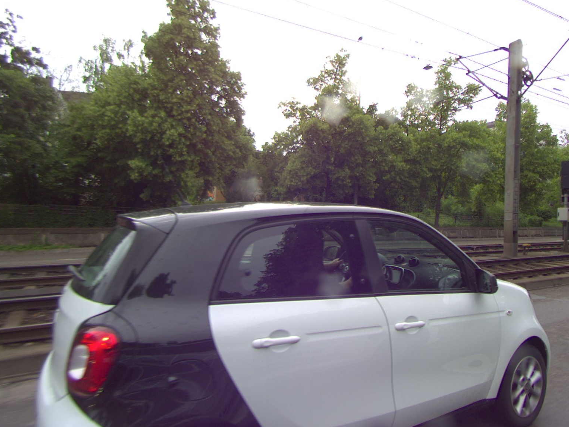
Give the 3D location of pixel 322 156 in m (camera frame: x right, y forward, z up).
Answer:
(2.27, 21.96, 3.29)

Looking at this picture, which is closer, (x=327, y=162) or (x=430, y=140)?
(x=327, y=162)

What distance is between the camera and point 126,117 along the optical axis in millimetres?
16412

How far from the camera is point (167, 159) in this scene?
60.6 ft

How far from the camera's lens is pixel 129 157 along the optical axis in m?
17.1

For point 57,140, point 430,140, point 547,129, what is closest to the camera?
point 57,140

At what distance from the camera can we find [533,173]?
30.1 meters

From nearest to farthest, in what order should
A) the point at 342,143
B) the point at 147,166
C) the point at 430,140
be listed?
the point at 147,166, the point at 342,143, the point at 430,140

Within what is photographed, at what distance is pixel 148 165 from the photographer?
17.3m

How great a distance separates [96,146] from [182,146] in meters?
6.84

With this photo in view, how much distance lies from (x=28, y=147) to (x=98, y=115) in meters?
5.85

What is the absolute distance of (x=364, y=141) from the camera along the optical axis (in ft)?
75.5

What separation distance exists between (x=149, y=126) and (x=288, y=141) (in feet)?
30.5

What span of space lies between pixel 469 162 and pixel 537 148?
11726 mm

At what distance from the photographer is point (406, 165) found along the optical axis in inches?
1041

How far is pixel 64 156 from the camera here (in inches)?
769

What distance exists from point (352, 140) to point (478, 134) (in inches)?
395

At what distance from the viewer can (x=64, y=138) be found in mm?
19954

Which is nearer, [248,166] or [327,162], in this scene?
[327,162]

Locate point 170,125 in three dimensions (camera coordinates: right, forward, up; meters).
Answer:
(-5.21, 17.09, 3.88)

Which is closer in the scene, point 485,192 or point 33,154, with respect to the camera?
point 33,154

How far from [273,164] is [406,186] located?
1005 cm

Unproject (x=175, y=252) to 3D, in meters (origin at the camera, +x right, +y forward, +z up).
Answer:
(-0.68, 2.33, -0.24)
